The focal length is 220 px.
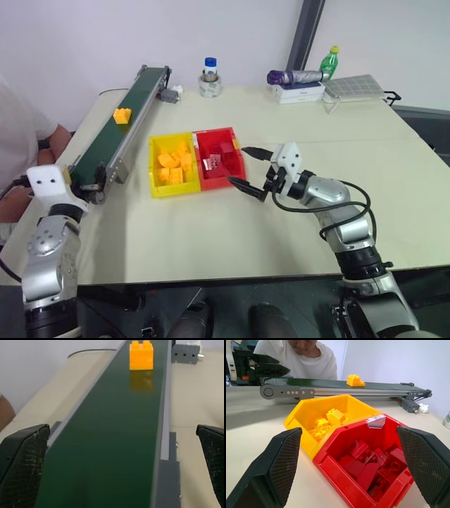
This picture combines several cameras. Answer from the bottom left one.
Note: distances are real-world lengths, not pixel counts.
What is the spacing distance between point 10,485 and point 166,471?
0.107 m

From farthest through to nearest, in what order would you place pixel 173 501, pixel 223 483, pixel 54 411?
pixel 54 411, pixel 173 501, pixel 223 483

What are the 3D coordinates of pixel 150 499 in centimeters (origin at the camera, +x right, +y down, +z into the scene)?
(2.2, 4.3, 13.1)

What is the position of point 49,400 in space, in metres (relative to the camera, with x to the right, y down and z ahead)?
(-0.118, -0.044, 0.412)

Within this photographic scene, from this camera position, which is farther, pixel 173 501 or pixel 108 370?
pixel 108 370

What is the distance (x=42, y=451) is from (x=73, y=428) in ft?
0.352

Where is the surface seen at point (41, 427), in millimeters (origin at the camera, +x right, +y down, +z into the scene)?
(-30, 1, 95)

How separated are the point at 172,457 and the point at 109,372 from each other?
18.2 centimetres

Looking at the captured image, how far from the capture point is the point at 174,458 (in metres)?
0.159

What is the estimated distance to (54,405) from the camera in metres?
0.396

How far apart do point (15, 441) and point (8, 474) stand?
0.67 inches

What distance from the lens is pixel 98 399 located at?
24.4 cm

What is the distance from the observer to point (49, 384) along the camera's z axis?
0.473 metres

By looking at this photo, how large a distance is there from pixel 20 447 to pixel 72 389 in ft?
1.256

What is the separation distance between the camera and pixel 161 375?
0.288 meters

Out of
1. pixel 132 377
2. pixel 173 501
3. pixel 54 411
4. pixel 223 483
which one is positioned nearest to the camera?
pixel 223 483

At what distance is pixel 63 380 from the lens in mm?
488

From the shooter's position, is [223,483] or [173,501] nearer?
[223,483]

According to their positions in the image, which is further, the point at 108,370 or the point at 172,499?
the point at 108,370

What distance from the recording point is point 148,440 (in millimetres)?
177

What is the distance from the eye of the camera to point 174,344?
1.782ft

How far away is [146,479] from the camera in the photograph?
14.3 centimetres

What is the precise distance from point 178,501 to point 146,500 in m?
0.018
